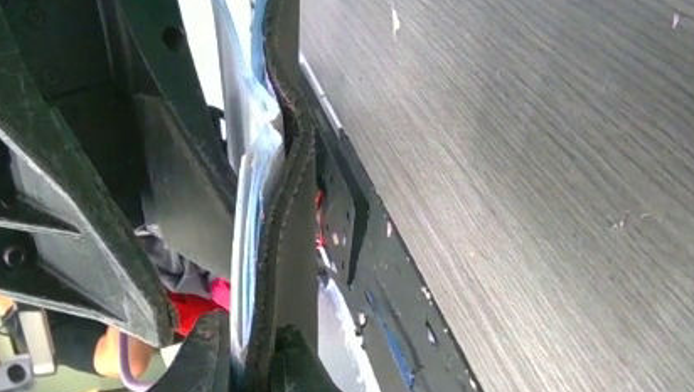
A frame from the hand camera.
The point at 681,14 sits 18.4 centimeters from the camera.
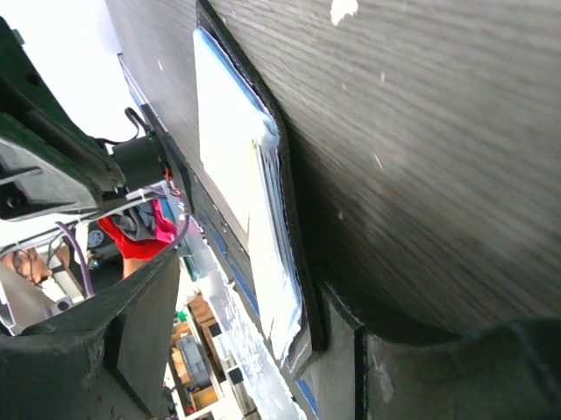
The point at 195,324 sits 363.3 centimeters from the camera.
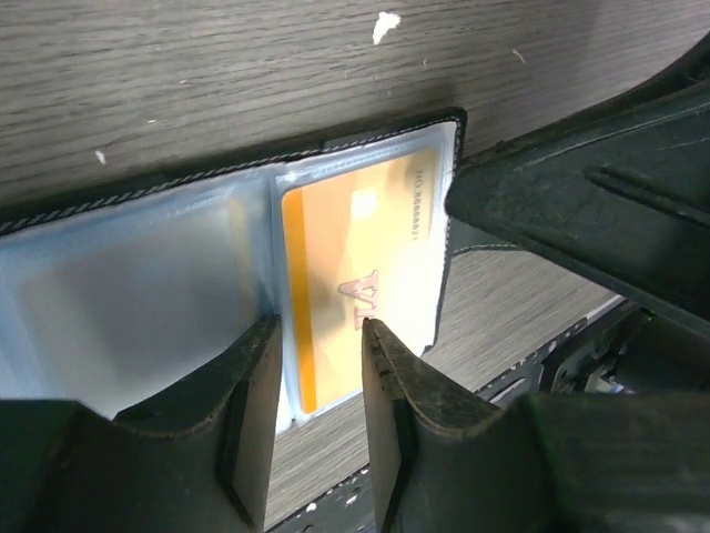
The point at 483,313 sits 24.0 centimeters from the camera.
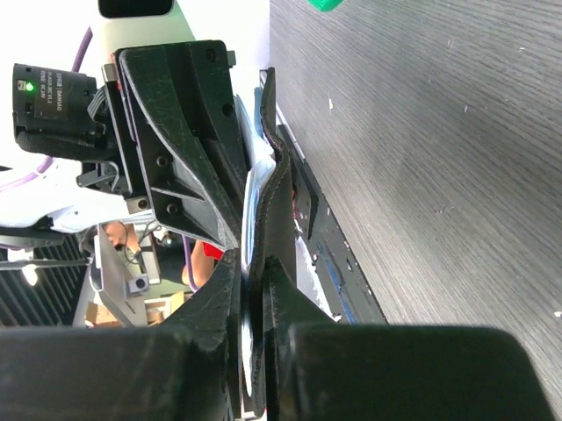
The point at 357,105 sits 30.6 centimeters from the camera.
